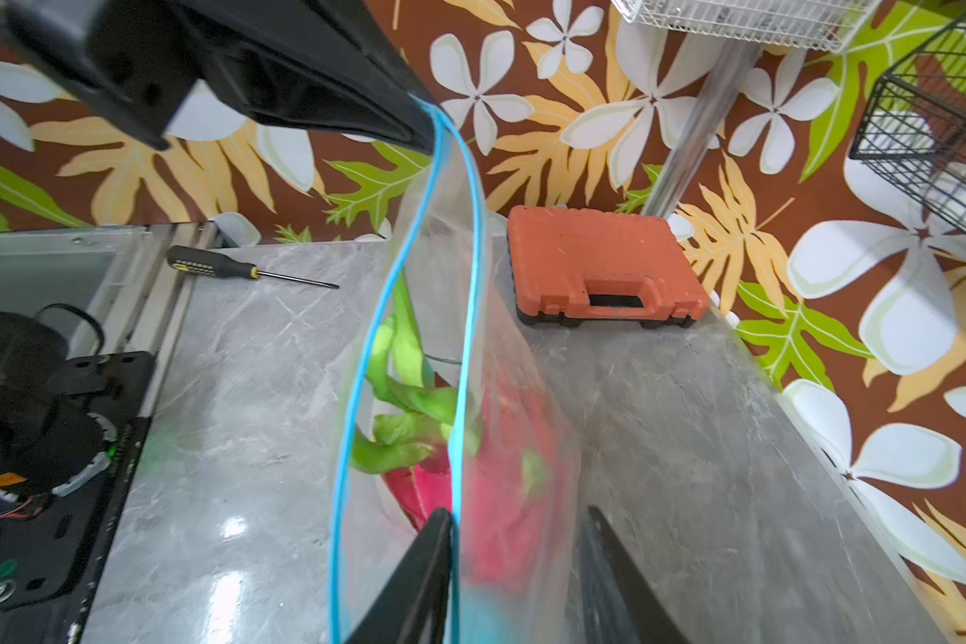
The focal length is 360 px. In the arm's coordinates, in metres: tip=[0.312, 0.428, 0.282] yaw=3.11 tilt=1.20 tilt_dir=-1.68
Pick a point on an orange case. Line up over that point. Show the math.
Orange case: at (592, 260)
Where the gripper would land: (455, 621)
Gap right in the picture ~ 0.144 m
Gap up in the picture ~ 0.371 m
Picture right, in the arm's axes = (cos(yaw), sin(yaw)) = (cos(3.11), sin(3.11)) = (-1.000, 0.032)
Picture up, in the arm's axes = (-sin(yaw), cos(yaw)) = (-0.032, -1.000)
Move = gap right * picture right + gap up * picture up = 0.144 * (-1.000, 0.032) + 0.371 * (-0.032, -1.000) = (-0.156, -0.366) m
Goal = tip + move = (0.312, 0.428) + (-0.156, -0.366) = (0.156, 0.062) m
Length of the move = sqrt((-0.156)**2 + (-0.366)**2) = 0.398 m
Already lined up (within 0.02 m)? 0.398 >= 0.02, so no
